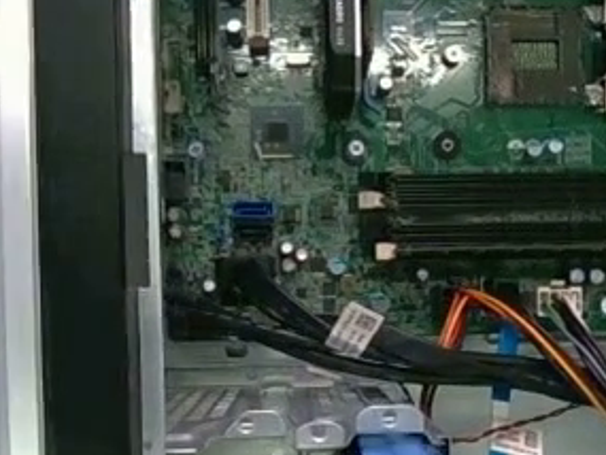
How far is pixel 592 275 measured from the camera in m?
0.346

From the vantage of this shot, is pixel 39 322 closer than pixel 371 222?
Yes

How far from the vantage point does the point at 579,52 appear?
363 millimetres

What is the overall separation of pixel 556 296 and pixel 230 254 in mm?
134

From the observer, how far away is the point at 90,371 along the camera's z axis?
19.5 cm

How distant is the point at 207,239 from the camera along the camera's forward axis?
354 millimetres

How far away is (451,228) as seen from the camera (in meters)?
0.347

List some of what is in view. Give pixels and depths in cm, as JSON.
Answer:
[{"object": "green motherboard", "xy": [517, 69], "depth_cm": 36.1}]

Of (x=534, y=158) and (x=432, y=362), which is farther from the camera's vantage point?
(x=534, y=158)

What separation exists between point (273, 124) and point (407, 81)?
0.195 feet

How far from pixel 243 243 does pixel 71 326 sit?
0.161 meters

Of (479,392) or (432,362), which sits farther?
(479,392)

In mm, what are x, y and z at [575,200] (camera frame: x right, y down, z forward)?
(115, -11, 352)

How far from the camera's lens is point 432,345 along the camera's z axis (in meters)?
0.287

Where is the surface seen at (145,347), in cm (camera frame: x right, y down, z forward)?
(-3.7, 2.9, 20.1)

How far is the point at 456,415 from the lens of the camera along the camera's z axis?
31.0 cm

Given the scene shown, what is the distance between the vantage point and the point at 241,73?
359 millimetres

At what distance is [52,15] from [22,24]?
0.634 feet
